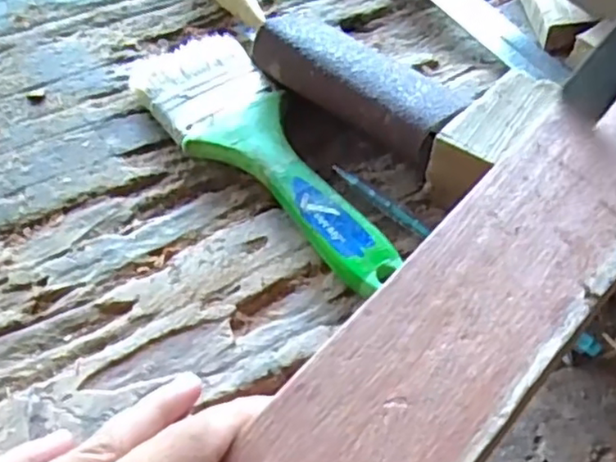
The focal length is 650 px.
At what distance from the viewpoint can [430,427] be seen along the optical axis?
18.3 cm

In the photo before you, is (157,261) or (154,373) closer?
(154,373)

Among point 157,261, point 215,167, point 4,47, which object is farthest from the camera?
point 4,47

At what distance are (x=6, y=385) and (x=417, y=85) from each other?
0.713ft

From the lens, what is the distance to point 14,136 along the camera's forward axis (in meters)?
0.336

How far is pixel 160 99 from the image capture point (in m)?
0.332

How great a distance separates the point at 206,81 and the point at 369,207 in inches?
4.43

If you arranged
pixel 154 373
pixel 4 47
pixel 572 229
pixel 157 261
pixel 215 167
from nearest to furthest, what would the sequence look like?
pixel 572 229
pixel 154 373
pixel 157 261
pixel 215 167
pixel 4 47

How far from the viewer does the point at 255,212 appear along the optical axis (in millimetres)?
307

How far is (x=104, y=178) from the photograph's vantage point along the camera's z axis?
1.048ft

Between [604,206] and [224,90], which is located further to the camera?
[224,90]

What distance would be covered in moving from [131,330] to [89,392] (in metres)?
0.030

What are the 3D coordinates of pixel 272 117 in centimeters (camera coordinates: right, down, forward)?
(-1.8, -5.6, 32.4)

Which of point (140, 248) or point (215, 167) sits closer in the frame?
point (140, 248)

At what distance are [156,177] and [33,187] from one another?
0.058 meters

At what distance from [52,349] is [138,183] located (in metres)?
0.092

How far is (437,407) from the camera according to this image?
18.6cm

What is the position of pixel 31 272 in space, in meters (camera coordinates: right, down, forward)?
(-0.122, 0.018, 0.288)

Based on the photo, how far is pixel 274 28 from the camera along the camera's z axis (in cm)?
31.5

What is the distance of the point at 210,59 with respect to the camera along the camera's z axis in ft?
1.153

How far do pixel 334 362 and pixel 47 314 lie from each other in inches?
5.72

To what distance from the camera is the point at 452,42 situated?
389mm

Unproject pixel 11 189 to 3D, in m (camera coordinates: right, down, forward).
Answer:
(-0.143, -0.020, 0.315)
